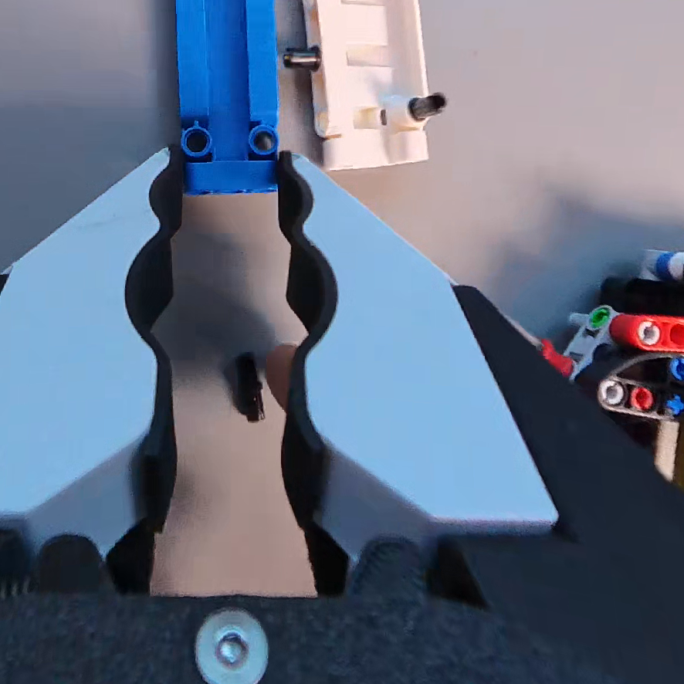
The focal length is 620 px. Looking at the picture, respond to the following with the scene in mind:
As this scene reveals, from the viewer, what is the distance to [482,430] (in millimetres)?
79

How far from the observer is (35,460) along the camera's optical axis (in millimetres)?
68

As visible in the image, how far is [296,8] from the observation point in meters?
0.148

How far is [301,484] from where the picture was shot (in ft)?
0.271

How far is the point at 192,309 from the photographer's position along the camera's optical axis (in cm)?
15.1

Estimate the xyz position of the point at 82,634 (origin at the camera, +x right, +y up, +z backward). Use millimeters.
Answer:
(-21, -23, -53)

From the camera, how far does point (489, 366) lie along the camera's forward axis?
0.087 metres

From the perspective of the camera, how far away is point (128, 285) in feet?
0.293

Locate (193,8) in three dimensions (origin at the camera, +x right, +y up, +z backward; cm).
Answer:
(-3.5, 8.0, -13.4)

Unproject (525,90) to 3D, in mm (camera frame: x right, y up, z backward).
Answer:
(49, 69, -169)

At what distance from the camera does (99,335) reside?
82 millimetres

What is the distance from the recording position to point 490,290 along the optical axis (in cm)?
17.4
